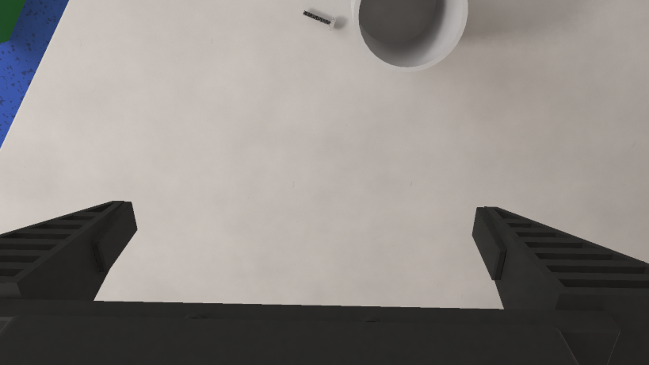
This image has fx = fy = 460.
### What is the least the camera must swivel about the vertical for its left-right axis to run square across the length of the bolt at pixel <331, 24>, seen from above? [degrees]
73

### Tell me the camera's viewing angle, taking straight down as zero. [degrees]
26

